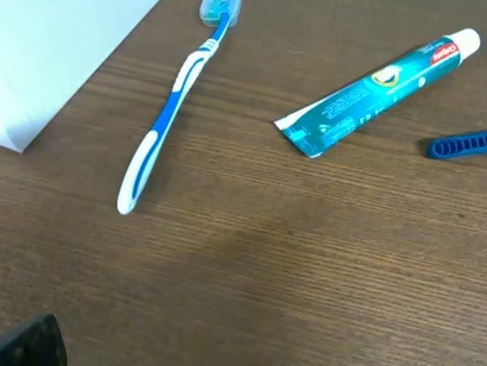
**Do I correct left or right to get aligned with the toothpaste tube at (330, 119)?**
right

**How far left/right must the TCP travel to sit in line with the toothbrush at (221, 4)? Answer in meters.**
0.043 left

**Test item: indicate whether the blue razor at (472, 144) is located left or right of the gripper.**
right

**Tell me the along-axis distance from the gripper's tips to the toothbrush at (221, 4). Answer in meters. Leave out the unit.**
0.262

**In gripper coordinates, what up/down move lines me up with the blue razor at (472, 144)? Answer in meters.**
0.020 down

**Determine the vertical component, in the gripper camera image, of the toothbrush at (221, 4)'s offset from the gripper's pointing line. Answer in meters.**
0.047 up

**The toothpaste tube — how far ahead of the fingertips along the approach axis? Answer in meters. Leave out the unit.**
0.173

